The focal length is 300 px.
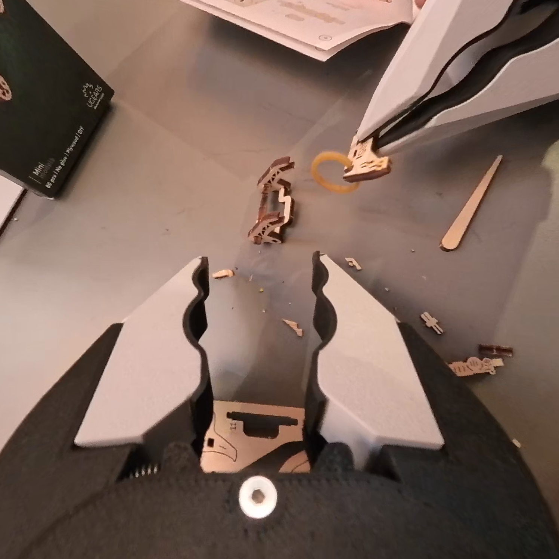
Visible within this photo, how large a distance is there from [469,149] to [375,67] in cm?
7.6

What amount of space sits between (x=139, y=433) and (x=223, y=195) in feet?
0.493

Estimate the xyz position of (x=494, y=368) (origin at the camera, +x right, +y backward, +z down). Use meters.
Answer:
(0.086, -0.127, 0.036)

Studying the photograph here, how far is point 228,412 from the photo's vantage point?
146mm

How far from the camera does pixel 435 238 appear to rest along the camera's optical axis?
15.2cm

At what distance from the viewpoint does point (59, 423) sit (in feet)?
0.197

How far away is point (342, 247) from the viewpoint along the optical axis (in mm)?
160

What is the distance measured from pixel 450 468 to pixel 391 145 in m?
0.113

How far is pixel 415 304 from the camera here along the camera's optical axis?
0.476 ft

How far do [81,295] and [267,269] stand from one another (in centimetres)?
12.3

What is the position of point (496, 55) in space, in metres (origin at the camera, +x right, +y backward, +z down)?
(0.075, -0.114, -0.079)

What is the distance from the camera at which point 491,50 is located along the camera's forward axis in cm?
11.8

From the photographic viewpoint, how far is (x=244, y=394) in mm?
148

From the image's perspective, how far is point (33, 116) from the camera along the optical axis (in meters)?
0.183

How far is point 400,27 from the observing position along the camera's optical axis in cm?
19.2

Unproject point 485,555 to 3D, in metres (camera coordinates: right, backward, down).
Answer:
(0.029, -0.044, 0.040)

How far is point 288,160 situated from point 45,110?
165 mm
